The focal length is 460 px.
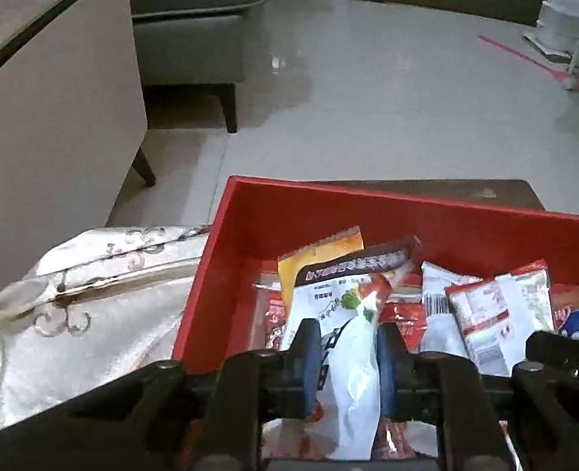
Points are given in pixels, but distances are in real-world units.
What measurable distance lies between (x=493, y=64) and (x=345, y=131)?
2.116ft

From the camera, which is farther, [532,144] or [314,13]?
[314,13]

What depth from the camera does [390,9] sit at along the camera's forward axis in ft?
4.933

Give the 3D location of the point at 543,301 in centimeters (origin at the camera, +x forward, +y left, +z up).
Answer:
(21.7, -13.6, -3.7)

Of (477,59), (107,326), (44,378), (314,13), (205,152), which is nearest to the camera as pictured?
(44,378)

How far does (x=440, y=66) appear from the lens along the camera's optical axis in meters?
1.166

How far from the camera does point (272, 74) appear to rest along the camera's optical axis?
108.4 centimetres

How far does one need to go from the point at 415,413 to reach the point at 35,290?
27.0 cm

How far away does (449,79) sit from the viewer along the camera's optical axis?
43.55 inches

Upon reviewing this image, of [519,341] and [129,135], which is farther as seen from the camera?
[129,135]

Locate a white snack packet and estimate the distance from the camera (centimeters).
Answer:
[347,352], 14.6 centimeters

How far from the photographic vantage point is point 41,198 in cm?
40.0

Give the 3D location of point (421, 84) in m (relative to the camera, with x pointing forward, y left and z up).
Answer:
(1.080, -0.330, 0.387)

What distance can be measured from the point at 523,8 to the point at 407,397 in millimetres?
1921

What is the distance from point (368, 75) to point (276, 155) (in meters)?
0.423

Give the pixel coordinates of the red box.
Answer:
(249, 229)

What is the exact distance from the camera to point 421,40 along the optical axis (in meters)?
1.293

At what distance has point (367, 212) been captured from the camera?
0.268 m

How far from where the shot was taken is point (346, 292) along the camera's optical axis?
0.513 ft
